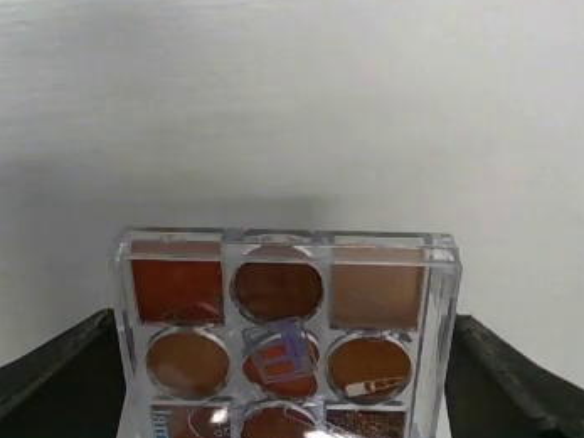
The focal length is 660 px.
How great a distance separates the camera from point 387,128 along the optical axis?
0.194 m

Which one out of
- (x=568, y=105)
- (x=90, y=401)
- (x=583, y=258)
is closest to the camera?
(x=90, y=401)

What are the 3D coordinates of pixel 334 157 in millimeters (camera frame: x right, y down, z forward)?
(12, -18, 192)

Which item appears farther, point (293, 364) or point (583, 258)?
point (583, 258)

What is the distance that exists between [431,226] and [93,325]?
0.115 metres

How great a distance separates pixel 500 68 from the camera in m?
0.197

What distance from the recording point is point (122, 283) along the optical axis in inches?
5.26

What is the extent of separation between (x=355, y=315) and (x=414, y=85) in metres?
0.084

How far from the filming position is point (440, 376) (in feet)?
0.463

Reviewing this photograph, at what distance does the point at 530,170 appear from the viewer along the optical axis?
211 millimetres

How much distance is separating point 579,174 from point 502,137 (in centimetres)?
3.4

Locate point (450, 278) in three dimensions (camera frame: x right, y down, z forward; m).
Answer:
(0.032, 0.012, 0.134)

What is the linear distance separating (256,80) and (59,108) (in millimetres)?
51

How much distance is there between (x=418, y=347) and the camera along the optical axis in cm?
13.9

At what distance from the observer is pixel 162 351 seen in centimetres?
14.1

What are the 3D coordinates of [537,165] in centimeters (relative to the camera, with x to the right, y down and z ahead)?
(7.9, -1.7, 21.1)

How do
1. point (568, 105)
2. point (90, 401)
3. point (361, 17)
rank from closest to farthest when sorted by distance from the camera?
point (90, 401) → point (361, 17) → point (568, 105)

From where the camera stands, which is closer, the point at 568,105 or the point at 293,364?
the point at 293,364

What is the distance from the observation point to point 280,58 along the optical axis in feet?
0.589

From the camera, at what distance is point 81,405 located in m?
0.114

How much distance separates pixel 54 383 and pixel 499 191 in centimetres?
15.3

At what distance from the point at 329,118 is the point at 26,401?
119 millimetres

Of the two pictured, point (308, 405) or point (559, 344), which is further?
point (559, 344)
